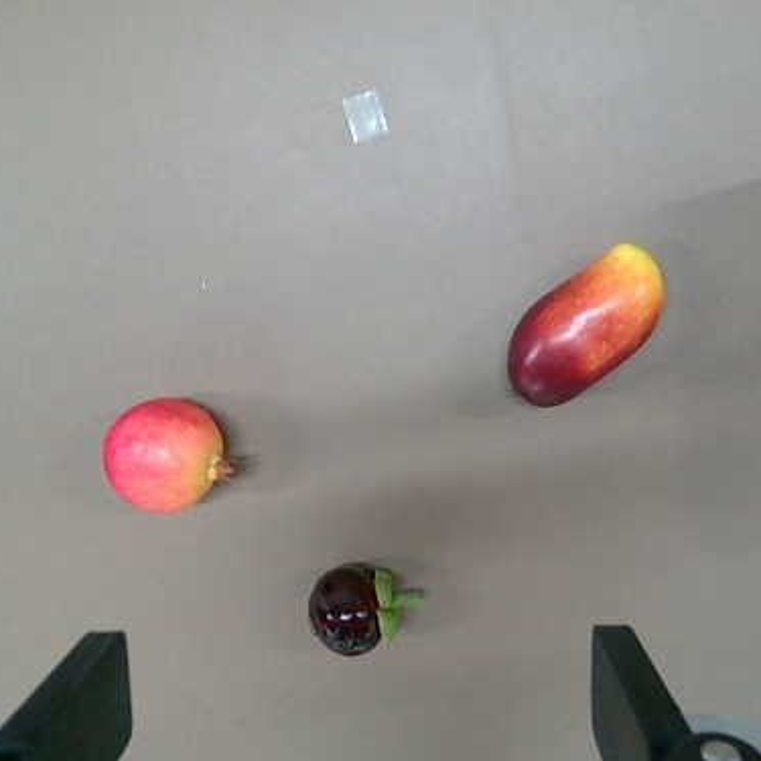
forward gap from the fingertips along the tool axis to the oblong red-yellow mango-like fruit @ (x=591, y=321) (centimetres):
32
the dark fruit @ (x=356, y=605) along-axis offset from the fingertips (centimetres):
36
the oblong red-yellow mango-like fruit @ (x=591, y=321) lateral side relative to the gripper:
right
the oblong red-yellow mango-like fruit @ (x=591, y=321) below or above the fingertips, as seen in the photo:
above
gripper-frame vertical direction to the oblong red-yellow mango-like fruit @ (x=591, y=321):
up
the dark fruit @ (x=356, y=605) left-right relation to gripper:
left
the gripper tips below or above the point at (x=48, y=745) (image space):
above
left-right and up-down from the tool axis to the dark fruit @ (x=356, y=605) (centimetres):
3 to the left and 14 down
